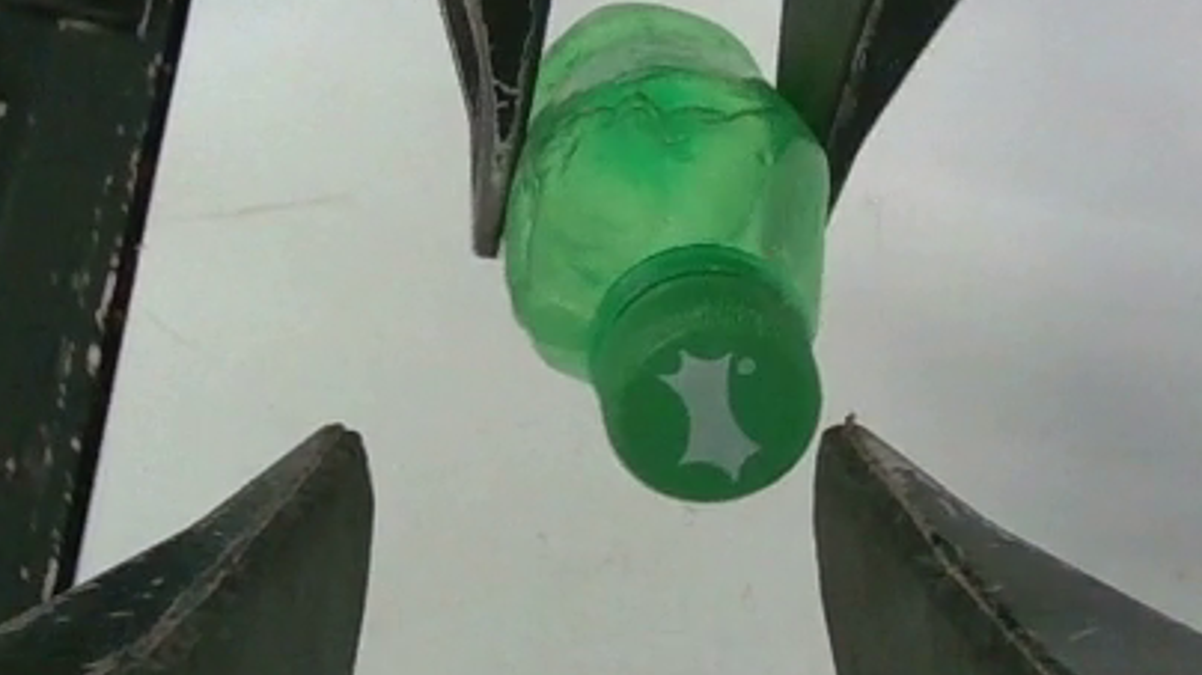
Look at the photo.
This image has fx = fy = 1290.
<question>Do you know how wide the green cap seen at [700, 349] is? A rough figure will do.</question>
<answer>3 centimeters</answer>
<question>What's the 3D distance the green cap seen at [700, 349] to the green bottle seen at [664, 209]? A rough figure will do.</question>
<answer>3 centimeters</answer>
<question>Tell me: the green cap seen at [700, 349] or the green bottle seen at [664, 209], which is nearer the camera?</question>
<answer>the green cap</answer>
